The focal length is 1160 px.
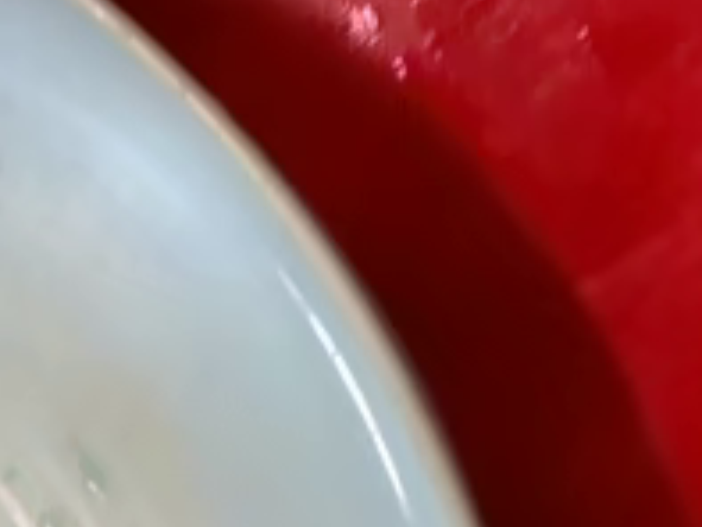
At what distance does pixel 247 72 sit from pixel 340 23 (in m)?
0.011

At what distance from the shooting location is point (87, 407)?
0.122m

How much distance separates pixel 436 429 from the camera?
0.356 feet

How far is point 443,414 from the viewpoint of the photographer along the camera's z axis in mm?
111

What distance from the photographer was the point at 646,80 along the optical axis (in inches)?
3.89

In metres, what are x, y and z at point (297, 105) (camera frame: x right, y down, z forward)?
(-0.005, -0.015, 0.112)

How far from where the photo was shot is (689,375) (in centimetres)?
10.1

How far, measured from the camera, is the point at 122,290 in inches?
4.64

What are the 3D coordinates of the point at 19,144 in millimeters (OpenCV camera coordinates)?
(-32, -11, 120)

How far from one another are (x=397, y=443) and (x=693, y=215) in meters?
0.035

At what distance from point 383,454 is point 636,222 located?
32mm

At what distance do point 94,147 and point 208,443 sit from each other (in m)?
0.031

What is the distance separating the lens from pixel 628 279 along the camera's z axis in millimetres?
102

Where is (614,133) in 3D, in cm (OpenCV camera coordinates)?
(2.3, -1.1, 10.1)

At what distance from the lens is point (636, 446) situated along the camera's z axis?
0.341 feet

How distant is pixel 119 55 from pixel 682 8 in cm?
5.2

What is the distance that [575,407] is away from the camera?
4.16 inches

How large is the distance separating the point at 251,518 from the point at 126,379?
0.73 inches
